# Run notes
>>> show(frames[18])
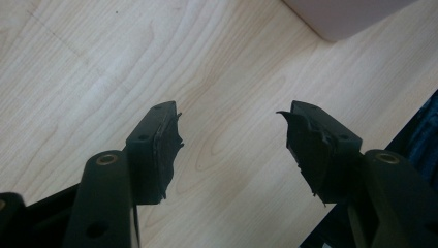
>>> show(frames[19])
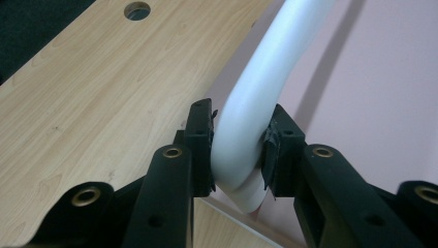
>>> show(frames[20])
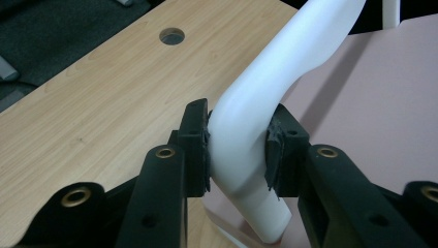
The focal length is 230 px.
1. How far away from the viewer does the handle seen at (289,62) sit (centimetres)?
9.7 centimetres
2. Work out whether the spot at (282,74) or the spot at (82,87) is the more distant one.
the spot at (82,87)
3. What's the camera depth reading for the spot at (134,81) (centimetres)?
38.8 centimetres
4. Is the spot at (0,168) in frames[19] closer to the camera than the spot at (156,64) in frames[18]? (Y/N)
N
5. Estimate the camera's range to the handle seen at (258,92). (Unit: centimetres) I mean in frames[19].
8.8 centimetres
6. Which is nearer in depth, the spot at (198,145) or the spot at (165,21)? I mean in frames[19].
the spot at (198,145)
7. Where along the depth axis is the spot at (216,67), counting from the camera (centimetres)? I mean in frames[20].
41.6 centimetres
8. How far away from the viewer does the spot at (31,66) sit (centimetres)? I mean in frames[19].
36.9 centimetres
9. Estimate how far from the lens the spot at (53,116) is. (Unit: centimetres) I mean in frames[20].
34.4 centimetres
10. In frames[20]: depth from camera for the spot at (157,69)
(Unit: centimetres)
40.4 centimetres
